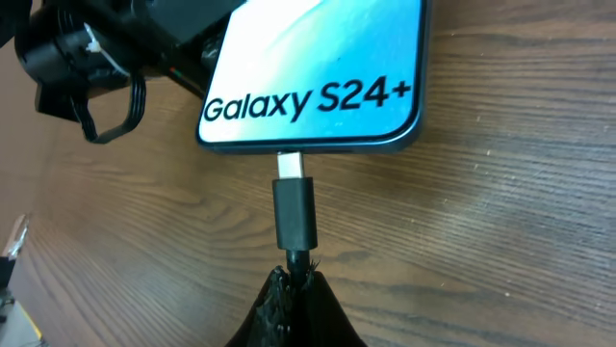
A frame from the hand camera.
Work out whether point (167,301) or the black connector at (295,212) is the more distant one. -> point (167,301)
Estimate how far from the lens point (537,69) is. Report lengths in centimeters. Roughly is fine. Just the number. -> 18
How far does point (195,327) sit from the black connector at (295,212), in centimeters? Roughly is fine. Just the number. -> 26
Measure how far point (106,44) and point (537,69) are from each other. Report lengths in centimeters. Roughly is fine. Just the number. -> 23
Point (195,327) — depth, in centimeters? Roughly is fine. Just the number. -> 29
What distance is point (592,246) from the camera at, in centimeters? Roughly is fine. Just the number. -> 15
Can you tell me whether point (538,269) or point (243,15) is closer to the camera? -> point (243,15)
